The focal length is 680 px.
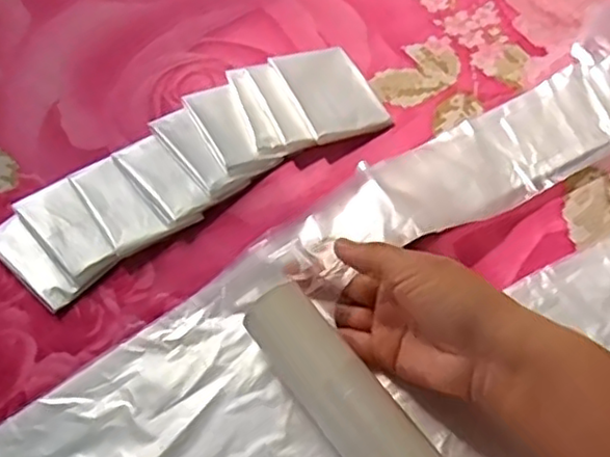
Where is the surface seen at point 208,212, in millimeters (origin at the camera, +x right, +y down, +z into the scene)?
(-66, -11, 465)

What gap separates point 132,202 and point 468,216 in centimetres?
22.2

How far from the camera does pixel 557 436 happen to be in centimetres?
32.5

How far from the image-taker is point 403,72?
520mm

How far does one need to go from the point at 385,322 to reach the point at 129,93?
275 mm

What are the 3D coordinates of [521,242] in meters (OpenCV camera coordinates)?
(0.138, 0.009, 0.443)

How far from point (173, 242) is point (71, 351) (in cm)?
9.5

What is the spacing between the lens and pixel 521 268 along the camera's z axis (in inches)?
17.06

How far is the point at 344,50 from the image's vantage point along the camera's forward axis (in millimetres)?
532

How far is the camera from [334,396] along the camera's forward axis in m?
0.358

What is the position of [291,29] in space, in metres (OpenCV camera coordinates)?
(-0.011, -0.162, 0.555)

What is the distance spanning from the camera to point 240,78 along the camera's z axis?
0.512 metres

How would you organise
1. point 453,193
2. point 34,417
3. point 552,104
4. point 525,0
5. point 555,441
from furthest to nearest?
point 525,0 → point 552,104 → point 453,193 → point 34,417 → point 555,441

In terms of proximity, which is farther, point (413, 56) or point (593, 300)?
point (413, 56)

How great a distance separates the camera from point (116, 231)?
1.471 feet

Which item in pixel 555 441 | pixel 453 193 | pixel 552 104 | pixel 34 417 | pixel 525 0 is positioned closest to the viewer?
pixel 555 441

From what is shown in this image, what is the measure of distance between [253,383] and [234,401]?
0.058 feet

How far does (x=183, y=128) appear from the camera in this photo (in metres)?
0.492

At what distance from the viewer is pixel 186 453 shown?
379 mm

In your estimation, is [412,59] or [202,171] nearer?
[202,171]

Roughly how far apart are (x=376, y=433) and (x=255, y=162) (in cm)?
21.1

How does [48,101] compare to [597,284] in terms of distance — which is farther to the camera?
[48,101]

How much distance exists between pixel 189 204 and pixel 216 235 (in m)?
0.029
